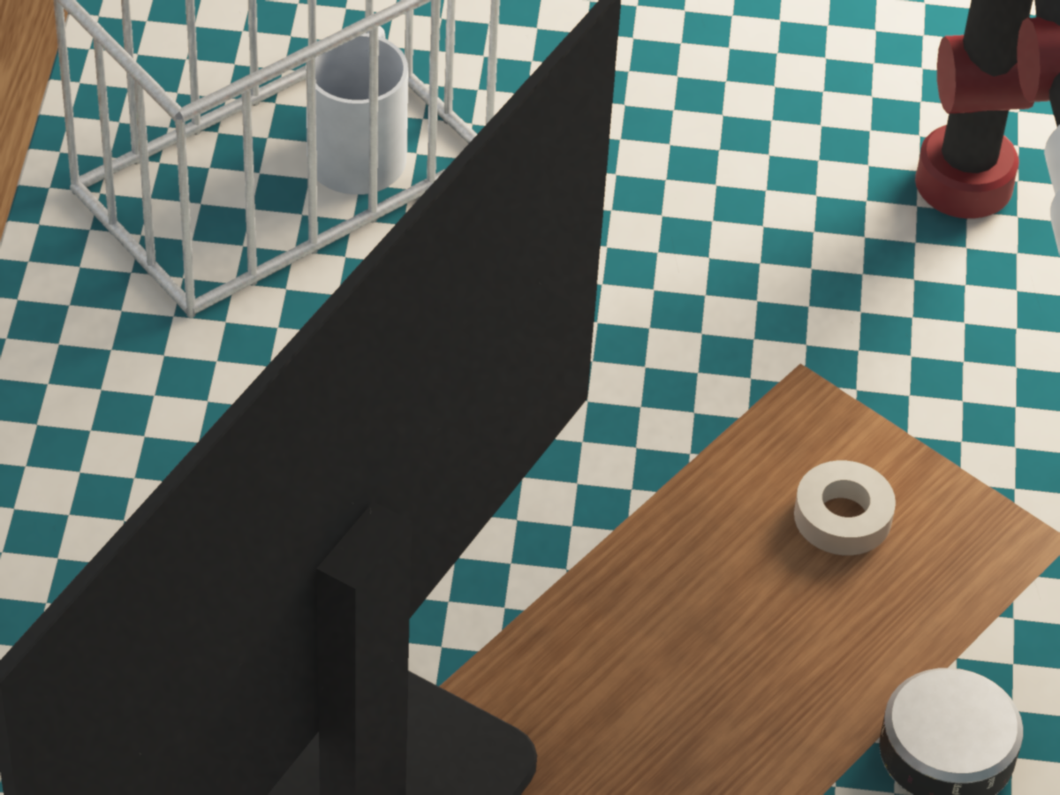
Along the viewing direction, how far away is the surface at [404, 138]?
2.28 m.
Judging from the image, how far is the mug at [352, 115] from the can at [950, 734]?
0.61 m.
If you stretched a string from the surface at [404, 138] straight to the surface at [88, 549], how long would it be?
0.40 m.
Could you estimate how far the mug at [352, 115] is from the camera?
2.23 m.
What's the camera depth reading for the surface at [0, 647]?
2.02 m.
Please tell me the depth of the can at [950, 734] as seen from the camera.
1.96 m.
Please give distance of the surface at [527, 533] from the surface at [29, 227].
0.44 m.
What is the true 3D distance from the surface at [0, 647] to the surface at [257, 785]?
0.30 m.
